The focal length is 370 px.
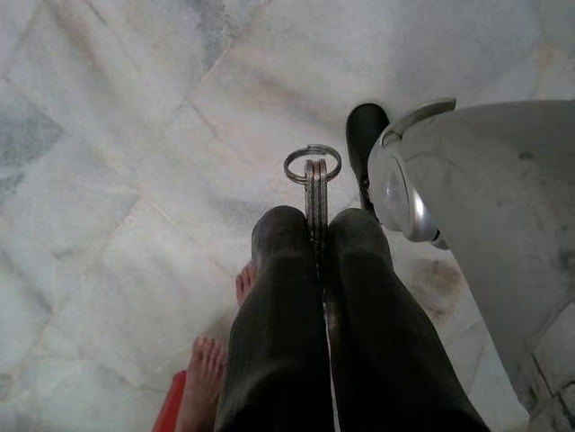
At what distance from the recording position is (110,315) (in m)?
0.748

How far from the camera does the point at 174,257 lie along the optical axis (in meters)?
0.685

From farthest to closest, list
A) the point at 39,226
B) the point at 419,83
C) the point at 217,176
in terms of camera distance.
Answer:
the point at 39,226 > the point at 217,176 > the point at 419,83

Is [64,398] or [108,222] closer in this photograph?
[108,222]

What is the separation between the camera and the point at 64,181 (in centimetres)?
66.8

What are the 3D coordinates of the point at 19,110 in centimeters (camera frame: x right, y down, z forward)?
(-47.9, -18.5, 63.7)

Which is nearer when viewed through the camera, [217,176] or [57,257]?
[217,176]

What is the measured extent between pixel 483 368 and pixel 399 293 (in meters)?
0.734

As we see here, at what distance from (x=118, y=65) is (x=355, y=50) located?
38.3 cm

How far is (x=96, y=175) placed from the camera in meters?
0.655

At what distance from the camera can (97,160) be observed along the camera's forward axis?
64.5 cm

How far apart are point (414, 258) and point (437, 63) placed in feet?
1.031

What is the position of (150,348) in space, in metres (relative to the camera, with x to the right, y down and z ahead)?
(-0.293, 0.283, 0.759)

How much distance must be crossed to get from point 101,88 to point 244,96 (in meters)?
0.247

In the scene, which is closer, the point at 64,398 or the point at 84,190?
the point at 84,190

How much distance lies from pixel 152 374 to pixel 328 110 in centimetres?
66.1

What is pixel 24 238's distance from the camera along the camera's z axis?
724 millimetres

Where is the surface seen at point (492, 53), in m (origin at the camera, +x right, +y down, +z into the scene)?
(0.295, -0.233, 0.518)

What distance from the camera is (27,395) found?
2.835 feet

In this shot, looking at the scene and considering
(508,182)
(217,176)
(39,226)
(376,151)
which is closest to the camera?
(508,182)

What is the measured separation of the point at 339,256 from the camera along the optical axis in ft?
0.260

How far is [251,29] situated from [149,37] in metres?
0.165

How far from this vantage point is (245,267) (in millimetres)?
662
